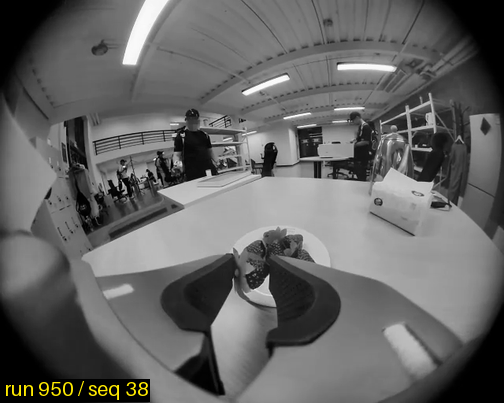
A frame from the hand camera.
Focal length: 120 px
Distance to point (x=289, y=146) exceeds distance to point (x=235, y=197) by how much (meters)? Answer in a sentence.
Behind point (x=235, y=197), at a greater camera distance, sits point (x=289, y=146), by 4.13 m.
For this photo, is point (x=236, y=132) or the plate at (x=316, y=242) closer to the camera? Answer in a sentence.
Out of point (x=236, y=132) and the plate at (x=316, y=242), closest to the camera is the plate at (x=316, y=242).
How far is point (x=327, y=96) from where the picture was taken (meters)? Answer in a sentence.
Point (x=327, y=96) appears at a camera distance of 2.88 m.
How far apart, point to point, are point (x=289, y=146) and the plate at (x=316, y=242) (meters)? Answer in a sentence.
The direct distance between point (x=289, y=146) and the plate at (x=316, y=242) works out to 5.20 m.
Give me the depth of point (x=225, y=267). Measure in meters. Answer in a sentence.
From where the picture was taken, point (x=225, y=267) is about 0.08 m away.
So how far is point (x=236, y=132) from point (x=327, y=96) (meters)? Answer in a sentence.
The vector from point (x=236, y=132) to point (x=327, y=96) has a length of 3.41 m.
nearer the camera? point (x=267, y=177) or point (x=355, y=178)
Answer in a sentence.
Between point (x=267, y=177) and point (x=355, y=178), the one that comes first in depth is point (x=267, y=177).
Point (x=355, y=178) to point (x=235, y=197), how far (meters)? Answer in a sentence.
distance from point (x=355, y=178) to point (x=235, y=197) is roughly 3.39 m
